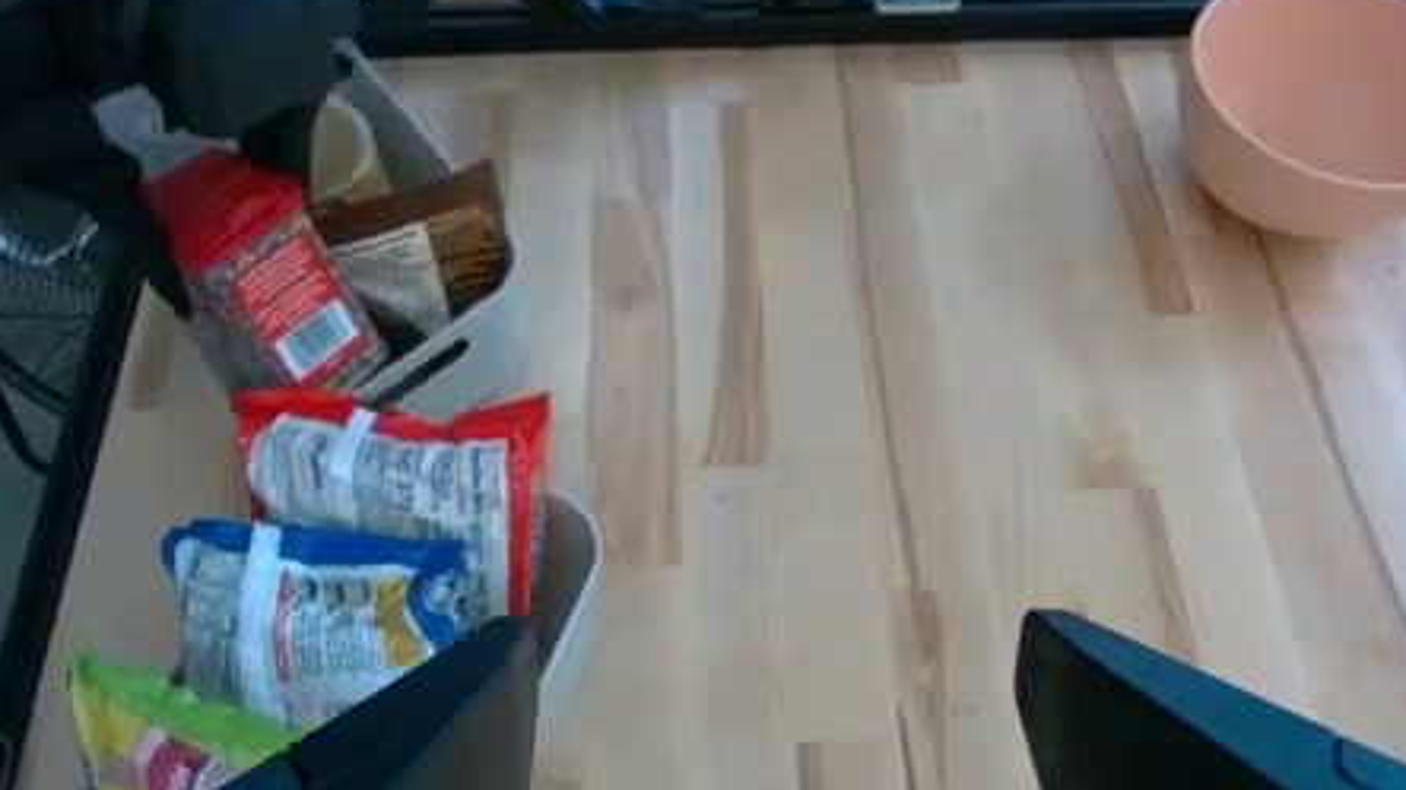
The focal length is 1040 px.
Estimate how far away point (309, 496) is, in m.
0.37
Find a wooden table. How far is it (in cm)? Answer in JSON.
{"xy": [963, 407], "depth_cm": 49.8}
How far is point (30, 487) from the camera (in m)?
1.39
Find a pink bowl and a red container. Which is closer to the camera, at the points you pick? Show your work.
Pink bowl: at (1344, 96), depth ≈ 54.3 cm
Red container: at (268, 274), depth ≈ 36.4 cm
Comparison: 36.4 < 54.3
Answer: red container
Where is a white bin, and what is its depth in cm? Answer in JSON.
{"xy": [566, 579], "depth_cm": 40.0}
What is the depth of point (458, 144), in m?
0.57
